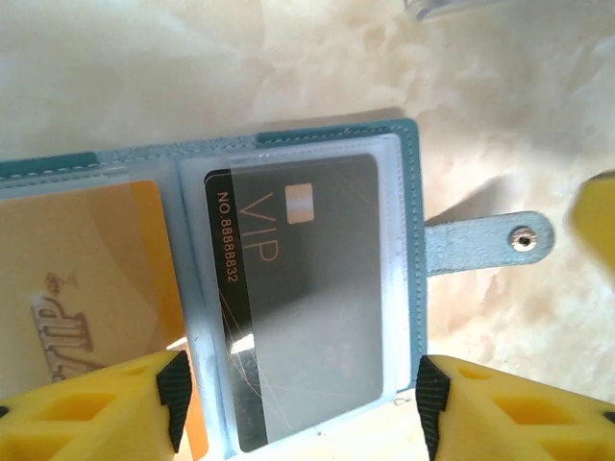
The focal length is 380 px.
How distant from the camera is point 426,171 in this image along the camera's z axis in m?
0.145

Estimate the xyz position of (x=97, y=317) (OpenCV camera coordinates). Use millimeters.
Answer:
(-50, 21, 92)

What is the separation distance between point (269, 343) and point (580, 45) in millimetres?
191

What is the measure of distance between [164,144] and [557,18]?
0.173 m

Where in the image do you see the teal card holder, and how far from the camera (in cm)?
(411, 192), 13.1 cm

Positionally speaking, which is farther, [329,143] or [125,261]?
[329,143]

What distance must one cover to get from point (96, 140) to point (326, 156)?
6.1 centimetres

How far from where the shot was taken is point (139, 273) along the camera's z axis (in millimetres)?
95

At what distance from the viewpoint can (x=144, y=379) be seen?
0.074 metres

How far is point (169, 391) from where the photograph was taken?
81 mm

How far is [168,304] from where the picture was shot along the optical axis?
0.100 metres

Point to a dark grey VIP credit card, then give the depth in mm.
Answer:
[307,298], 117 mm

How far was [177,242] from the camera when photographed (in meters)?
0.098

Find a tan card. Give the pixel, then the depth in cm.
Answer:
(86, 288), 9.0 cm

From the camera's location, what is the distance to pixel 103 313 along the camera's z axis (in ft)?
0.303

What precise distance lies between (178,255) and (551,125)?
0.574 ft

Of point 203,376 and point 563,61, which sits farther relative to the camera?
point 563,61

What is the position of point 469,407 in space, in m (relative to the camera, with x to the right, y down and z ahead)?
(0.030, 0.031, 0.067)

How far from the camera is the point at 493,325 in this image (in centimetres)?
18.3

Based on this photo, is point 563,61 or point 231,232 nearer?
point 231,232
